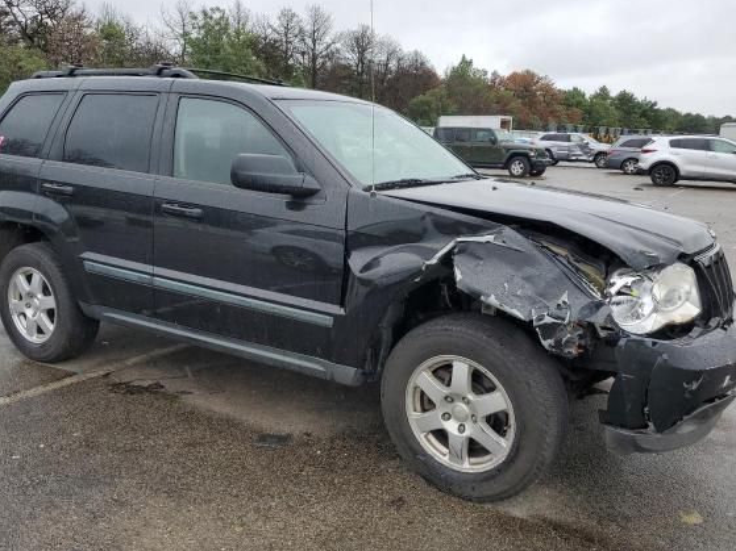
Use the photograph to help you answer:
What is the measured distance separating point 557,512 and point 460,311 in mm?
977

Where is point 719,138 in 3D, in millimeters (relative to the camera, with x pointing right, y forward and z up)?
(11209, 22071, 4370)

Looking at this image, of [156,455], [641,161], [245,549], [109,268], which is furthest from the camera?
[641,161]

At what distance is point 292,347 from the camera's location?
350 cm

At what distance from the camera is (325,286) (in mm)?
3334

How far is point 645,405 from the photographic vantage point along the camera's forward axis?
271 cm

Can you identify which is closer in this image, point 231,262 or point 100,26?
point 231,262

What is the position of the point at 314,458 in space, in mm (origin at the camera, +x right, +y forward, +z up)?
(-270, 3453, -915)

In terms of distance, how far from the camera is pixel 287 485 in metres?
3.18

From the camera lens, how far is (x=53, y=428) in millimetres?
3692

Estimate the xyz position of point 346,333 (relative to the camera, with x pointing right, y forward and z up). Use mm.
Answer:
(-101, 3301, -277)

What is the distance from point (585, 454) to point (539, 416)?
0.94 meters

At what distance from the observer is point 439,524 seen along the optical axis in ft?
9.58

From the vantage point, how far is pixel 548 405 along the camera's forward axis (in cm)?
283

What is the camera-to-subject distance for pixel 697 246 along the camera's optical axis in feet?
10.2

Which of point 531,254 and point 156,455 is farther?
point 156,455

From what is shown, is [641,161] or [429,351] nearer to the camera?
[429,351]

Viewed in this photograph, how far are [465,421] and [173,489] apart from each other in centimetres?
135

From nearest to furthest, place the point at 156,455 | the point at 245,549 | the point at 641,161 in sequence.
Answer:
the point at 245,549
the point at 156,455
the point at 641,161

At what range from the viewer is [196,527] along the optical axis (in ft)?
9.28

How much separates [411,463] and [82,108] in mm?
3024

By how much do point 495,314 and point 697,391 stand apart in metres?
0.84

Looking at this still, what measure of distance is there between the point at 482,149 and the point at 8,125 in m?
22.8
